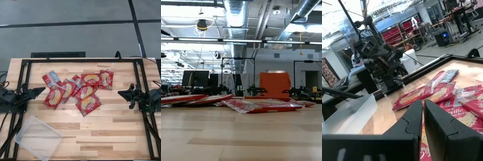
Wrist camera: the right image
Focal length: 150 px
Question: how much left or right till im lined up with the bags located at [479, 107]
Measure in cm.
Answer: 15.3 cm to the right

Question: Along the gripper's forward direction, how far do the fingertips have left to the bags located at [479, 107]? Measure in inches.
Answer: 7.9 in

